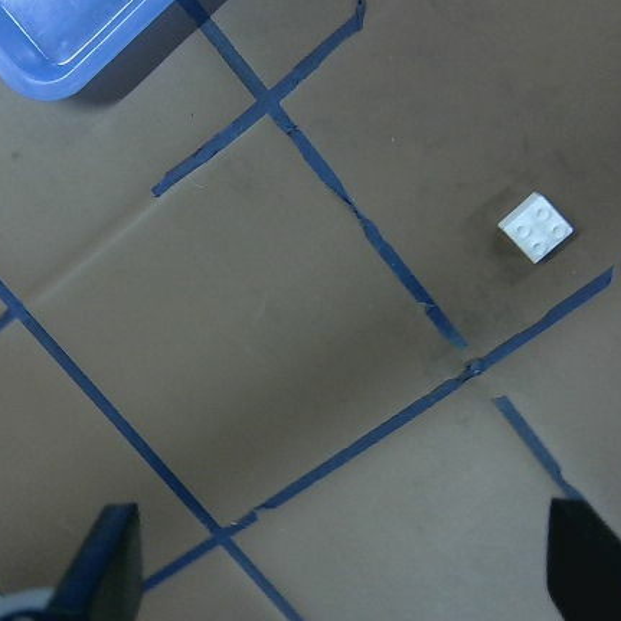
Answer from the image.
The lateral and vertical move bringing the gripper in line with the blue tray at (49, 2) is 0.172 m to the left and 0.205 m up.
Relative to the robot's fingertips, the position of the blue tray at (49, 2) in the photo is higher.
